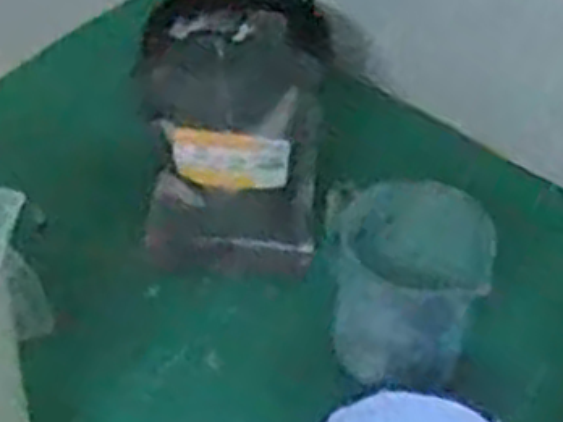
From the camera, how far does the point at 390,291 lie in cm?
67.8

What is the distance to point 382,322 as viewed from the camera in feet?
2.220

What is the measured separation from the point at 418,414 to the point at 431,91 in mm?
391

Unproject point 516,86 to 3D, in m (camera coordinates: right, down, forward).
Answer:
(0.182, -0.097, 0.887)

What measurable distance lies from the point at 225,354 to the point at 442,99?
31.0 cm

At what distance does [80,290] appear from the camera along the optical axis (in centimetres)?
81.1

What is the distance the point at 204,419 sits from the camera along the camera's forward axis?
725 mm

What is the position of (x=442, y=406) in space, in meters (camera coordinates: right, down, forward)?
(0.086, 0.105, 0.610)

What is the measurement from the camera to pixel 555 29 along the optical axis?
0.832 m

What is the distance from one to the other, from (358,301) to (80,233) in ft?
0.801

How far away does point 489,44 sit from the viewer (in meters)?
0.885

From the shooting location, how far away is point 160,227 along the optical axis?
2.633 feet

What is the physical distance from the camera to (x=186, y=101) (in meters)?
0.751

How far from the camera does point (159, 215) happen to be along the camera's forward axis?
2.622ft

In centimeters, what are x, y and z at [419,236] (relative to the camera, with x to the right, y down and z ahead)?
(8.8, 1.6, 72.9)
